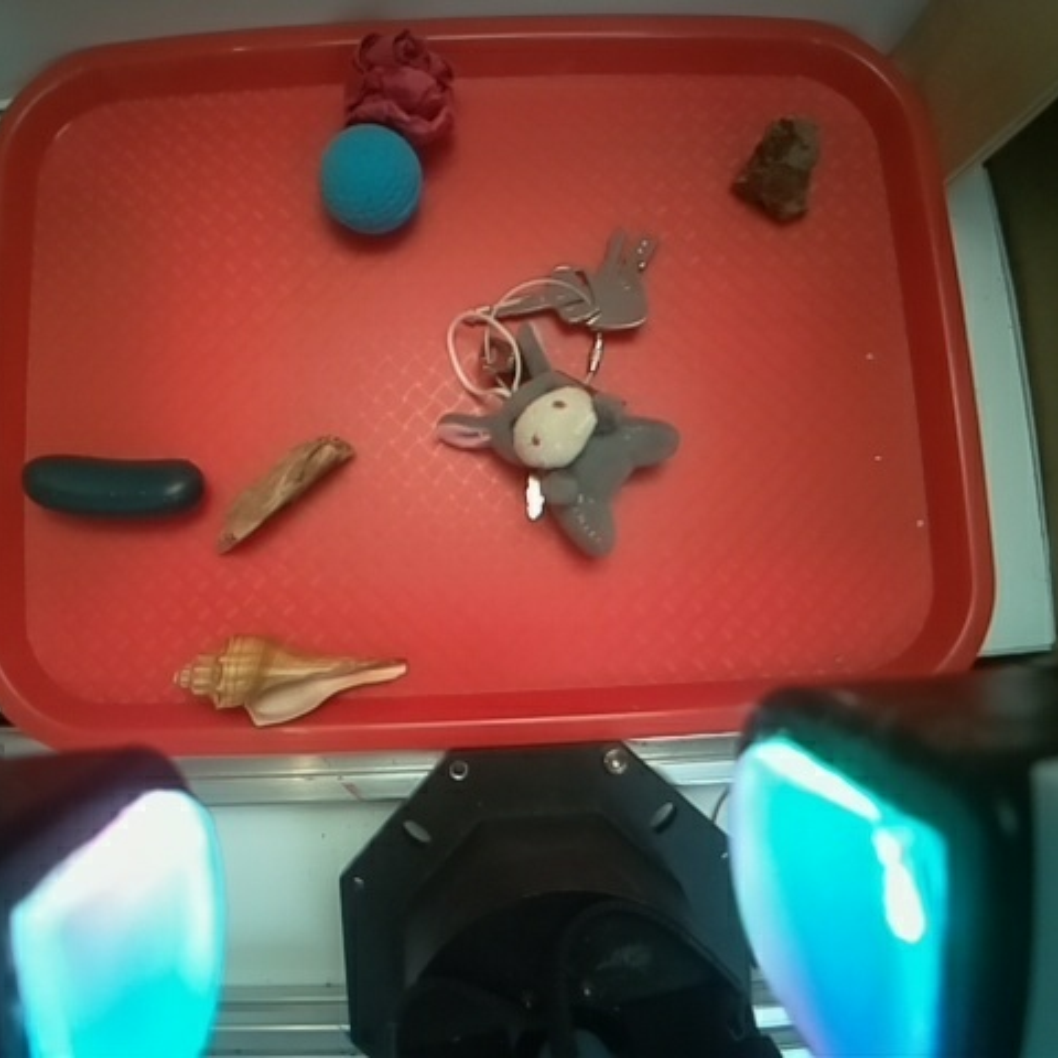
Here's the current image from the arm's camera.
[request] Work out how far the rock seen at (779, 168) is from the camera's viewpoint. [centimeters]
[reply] 29.0
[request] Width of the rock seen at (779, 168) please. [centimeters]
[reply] 2.9
